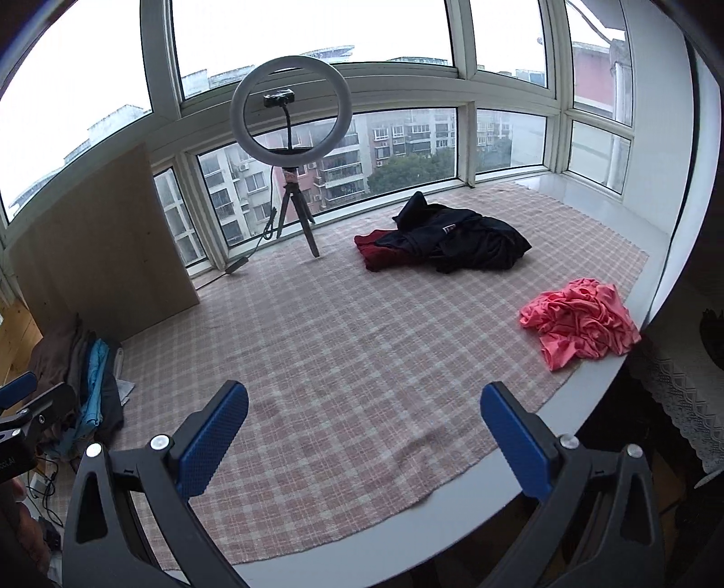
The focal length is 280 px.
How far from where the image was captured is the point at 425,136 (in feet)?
2.579

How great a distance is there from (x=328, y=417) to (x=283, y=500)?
13.0 cm

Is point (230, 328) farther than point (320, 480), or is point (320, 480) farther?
point (230, 328)

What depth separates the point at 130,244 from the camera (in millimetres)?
440

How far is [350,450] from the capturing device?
311 mm

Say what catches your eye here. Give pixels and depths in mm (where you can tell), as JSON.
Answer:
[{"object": "ring light", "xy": [290, 106]}, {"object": "crumpled pink garment", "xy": [582, 321], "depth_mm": 360}, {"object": "window", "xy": [407, 149]}, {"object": "black garment", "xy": [471, 242], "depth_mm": 547}, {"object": "bench", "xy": [584, 394], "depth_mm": 308}]

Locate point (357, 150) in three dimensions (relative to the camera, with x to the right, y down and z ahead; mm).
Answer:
(-16, -440, 723)

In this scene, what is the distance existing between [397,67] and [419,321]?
28.11 inches

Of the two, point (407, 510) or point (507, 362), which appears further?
point (507, 362)

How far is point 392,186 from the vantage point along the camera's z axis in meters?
0.846

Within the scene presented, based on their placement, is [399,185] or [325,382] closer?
[325,382]

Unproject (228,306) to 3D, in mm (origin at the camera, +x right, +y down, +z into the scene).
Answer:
(-288, 9, 548)

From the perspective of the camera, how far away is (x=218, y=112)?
435 mm

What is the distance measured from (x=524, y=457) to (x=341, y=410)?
312 millimetres

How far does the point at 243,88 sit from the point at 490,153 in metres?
0.955

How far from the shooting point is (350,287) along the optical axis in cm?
54.9

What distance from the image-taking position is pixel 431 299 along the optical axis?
499 mm

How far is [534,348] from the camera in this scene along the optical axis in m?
0.387
